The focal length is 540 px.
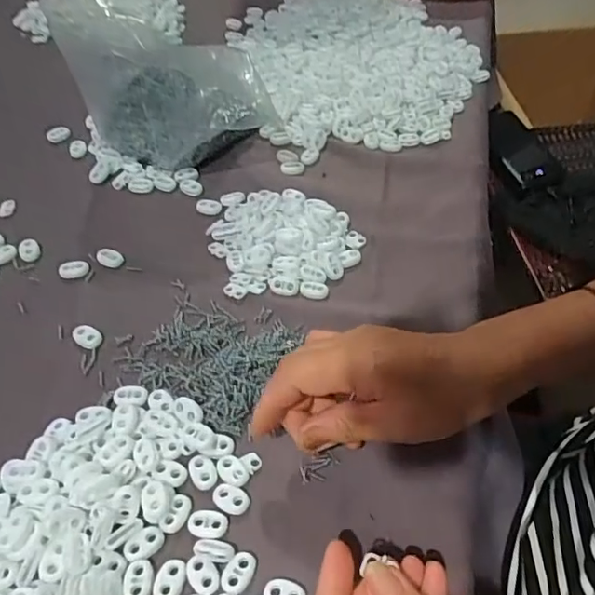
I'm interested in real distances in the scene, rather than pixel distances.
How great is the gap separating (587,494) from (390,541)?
13.0 centimetres

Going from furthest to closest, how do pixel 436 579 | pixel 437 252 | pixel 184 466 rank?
pixel 437 252 > pixel 184 466 > pixel 436 579

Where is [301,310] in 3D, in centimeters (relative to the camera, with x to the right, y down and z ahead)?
(0.3, 1.0, 41.2)

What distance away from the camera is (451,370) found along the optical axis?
281 mm

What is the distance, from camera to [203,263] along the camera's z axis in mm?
448

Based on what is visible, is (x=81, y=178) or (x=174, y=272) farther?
(x=81, y=178)

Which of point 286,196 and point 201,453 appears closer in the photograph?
point 201,453

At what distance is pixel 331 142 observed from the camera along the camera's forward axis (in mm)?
550

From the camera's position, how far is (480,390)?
0.286m

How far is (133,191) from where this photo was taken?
51.6 cm

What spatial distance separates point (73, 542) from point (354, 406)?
170 millimetres

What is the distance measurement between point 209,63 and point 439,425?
0.342 meters

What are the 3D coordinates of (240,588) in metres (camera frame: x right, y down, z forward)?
(-0.031, 0.156, 0.283)

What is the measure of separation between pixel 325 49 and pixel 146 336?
1.378ft

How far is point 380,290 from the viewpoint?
0.426 m

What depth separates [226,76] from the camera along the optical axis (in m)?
0.462

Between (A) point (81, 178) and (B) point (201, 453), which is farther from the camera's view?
(A) point (81, 178)

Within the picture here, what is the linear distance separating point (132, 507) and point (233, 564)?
0.068 meters

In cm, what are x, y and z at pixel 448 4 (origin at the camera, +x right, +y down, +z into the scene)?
(19.9, -38.3, 73.4)

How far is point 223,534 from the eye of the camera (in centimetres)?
30.5

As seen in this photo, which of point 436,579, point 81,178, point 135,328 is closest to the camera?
point 436,579

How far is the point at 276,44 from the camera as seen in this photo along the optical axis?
26.13 inches

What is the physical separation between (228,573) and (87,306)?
0.233m
